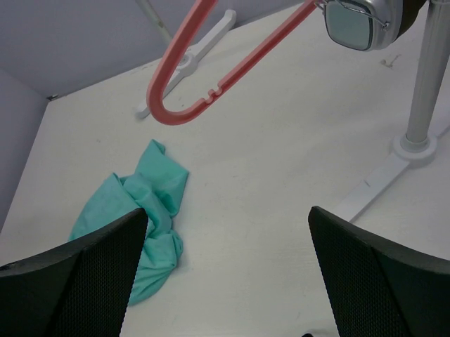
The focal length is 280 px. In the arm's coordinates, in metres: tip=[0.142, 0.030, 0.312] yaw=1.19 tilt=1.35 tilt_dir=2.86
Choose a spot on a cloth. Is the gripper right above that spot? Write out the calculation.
Cloth: at (110, 205)
Going straight down, the gripper lands at: (316, 270)
Offset right in the image ~ -0.352 m
Offset up in the image ~ 0.124 m
Image right, in the arm's axes = (cos(yaw), sin(yaw)) = (cos(1.19), sin(1.19)) = (0.372, 0.928)
Image up, in the arm's axes = (-sin(yaw), cos(yaw)) = (-0.928, 0.372)
Move = offset right * image right + offset up * image up = -0.352 * (0.372, 0.928) + 0.124 * (-0.928, 0.372) = (-0.246, -0.281) m
Goal = tip + move = (0.142, 0.030) + (-0.246, -0.281) = (-0.104, -0.251) m
Distance to move = sqrt((-0.246)**2 + (-0.281)**2) = 0.373 m
Lined up (within 0.02 m)? 0.373 >= 0.02, so no
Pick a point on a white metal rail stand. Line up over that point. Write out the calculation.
White metal rail stand: at (413, 150)
Going straight down, the gripper lands at: (316, 270)
Offset right in the image ~ 0.158 m
Offset up in the image ~ 0.151 m
Image right, in the arm's axes = (cos(yaw), sin(yaw)) = (cos(1.19), sin(1.19)) = (0.372, 0.928)
Image up, in the arm's axes = (-sin(yaw), cos(yaw)) = (-0.928, 0.372)
Move = offset right * image right + offset up * image up = 0.158 * (0.372, 0.928) + 0.151 * (-0.928, 0.372) = (-0.081, 0.203) m
Goal = tip + move = (0.142, 0.030) + (-0.081, 0.203) = (0.061, 0.233) m
Distance to move = sqrt((-0.081)**2 + 0.203**2) = 0.219 m
Lined up already (within 0.02 m)? 0.219 >= 0.02, so no
